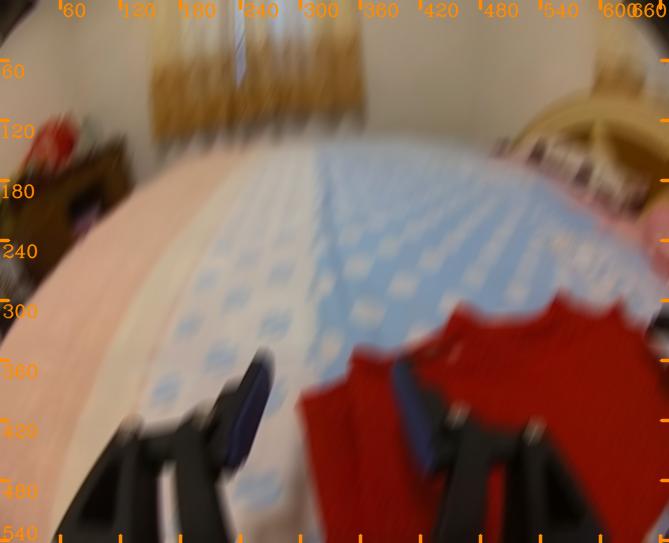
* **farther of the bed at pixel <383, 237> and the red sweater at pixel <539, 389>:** bed
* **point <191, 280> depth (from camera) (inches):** 11.9
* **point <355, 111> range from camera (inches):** 67.4
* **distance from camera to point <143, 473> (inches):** 1.7
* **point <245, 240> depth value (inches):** 14.7
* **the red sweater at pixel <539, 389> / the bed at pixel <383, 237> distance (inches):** 10.6
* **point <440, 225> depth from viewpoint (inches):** 15.5
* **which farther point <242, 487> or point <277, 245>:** point <277, 245>
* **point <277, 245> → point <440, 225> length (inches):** 9.4
